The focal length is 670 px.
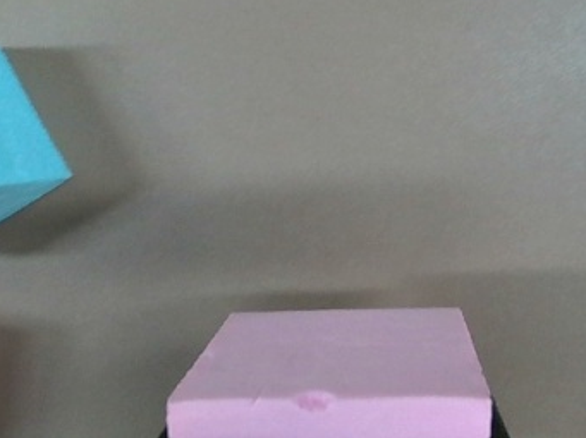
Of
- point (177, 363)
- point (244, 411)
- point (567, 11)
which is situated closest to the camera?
point (244, 411)

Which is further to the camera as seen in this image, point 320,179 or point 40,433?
point 40,433

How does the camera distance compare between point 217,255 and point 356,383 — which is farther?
point 217,255

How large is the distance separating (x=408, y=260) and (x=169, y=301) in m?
0.10

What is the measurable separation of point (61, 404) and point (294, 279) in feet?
0.36

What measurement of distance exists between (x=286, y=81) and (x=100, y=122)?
75 mm

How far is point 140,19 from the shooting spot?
26.0 centimetres

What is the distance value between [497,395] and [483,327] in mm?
27

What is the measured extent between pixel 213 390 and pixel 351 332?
44 mm

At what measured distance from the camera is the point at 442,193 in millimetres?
243

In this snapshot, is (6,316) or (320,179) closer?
(320,179)

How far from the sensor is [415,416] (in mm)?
123

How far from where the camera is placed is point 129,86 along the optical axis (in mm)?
264

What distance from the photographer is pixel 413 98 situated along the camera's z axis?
0.24 meters

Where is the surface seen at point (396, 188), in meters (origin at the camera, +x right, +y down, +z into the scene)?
(0.039, -0.012, 0.247)

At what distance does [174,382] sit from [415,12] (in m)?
0.17

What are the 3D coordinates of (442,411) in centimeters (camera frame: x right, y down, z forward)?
(2.8, 3.6, 12.2)

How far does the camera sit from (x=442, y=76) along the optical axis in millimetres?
238

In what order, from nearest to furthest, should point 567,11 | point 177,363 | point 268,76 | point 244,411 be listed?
point 244,411, point 567,11, point 268,76, point 177,363

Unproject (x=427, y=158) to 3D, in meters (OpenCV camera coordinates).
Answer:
(0.050, -0.022, 0.243)

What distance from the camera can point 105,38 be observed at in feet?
0.87

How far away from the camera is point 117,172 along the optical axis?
269mm

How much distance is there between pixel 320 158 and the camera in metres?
0.25
